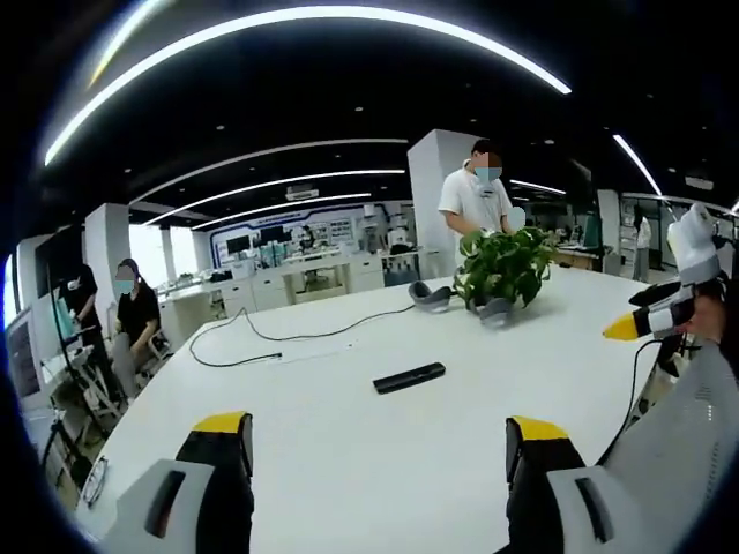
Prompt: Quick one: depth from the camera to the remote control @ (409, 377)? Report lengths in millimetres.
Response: 464 millimeters

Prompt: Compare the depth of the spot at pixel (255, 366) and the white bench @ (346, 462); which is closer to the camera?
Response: the white bench @ (346, 462)

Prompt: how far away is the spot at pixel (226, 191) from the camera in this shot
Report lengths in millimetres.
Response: 3635 millimeters

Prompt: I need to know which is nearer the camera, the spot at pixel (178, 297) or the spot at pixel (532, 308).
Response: the spot at pixel (532, 308)

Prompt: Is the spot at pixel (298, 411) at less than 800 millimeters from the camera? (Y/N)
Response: Y

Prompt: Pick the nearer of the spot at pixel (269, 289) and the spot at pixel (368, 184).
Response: the spot at pixel (269, 289)

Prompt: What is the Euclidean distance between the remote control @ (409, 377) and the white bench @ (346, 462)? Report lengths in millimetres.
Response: 219 millimeters

